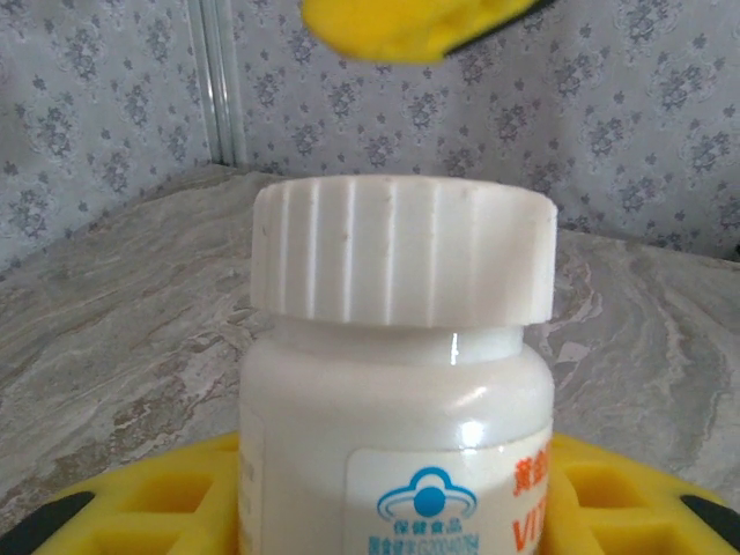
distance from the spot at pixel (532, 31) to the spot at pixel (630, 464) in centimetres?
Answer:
56.9
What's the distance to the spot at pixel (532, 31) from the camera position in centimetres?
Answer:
52.1
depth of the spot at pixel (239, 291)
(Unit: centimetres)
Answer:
41.7
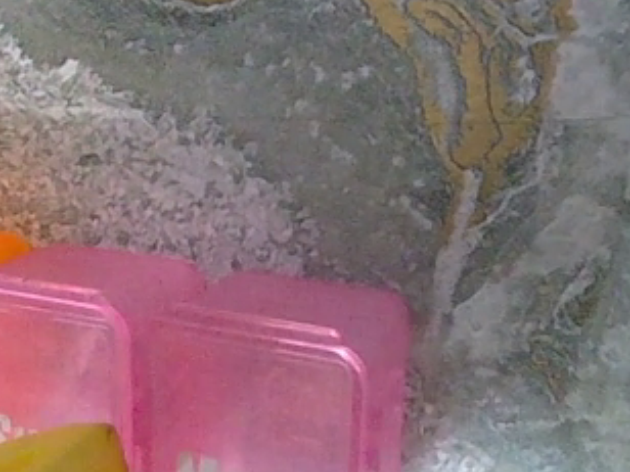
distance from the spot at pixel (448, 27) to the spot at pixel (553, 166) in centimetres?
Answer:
2.1
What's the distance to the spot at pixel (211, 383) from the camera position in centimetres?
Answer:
9.4
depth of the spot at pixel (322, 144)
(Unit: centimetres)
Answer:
10.4
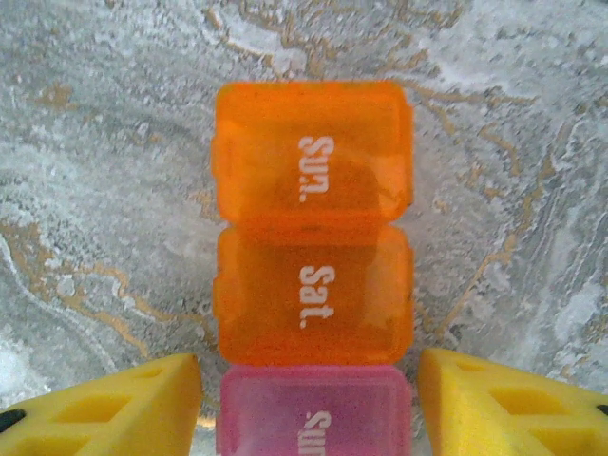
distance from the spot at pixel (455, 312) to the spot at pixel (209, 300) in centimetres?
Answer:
6.6
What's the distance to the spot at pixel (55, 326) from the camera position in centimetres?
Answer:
9.8
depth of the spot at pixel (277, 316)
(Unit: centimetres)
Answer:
7.1
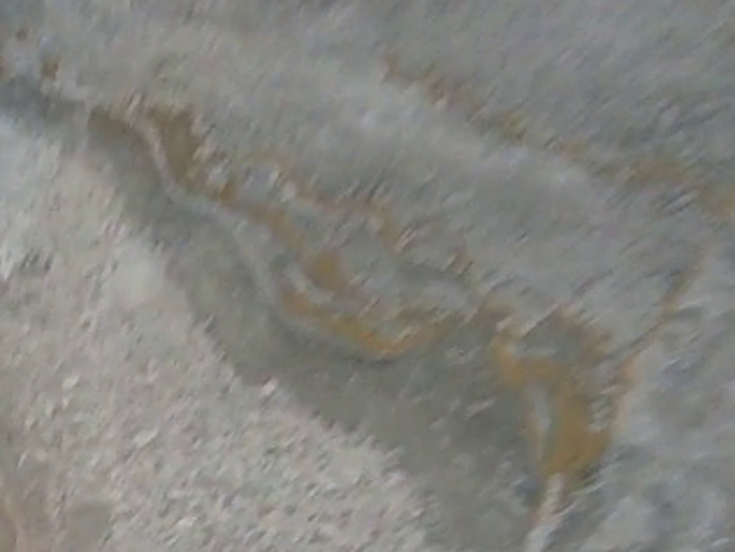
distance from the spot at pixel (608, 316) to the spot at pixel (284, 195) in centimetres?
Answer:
7.0
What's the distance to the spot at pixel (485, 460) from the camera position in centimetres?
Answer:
17.2
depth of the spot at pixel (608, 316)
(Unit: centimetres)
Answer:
17.4
